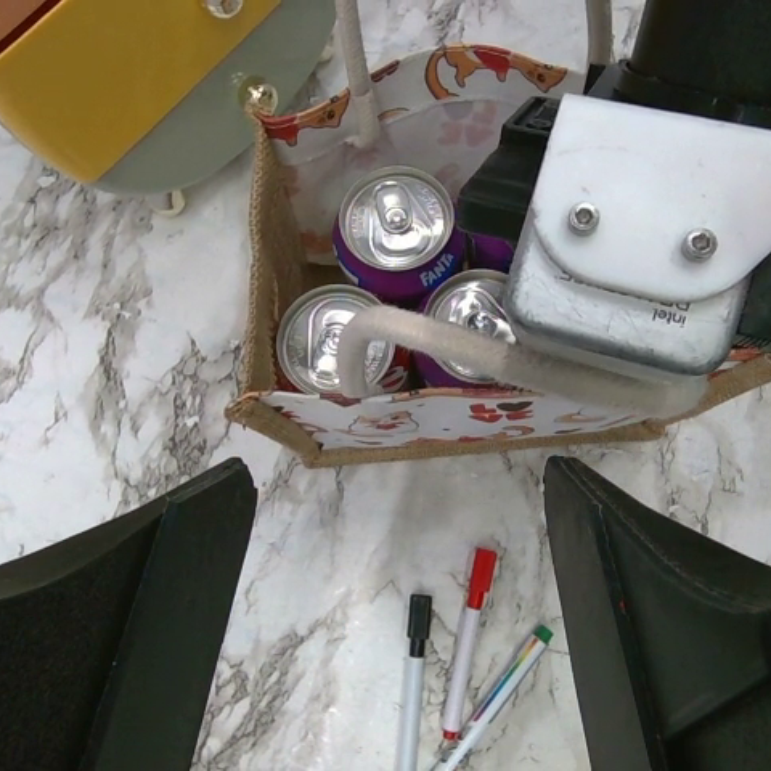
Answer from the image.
To line up with the bag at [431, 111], the gripper must shift right.
The approach-axis offset between the TCP and the bag is 0.23 m.
Looking down the gripper's axis, the fingertips are behind the purple beverage can at [399, 244] by 0.16 m.
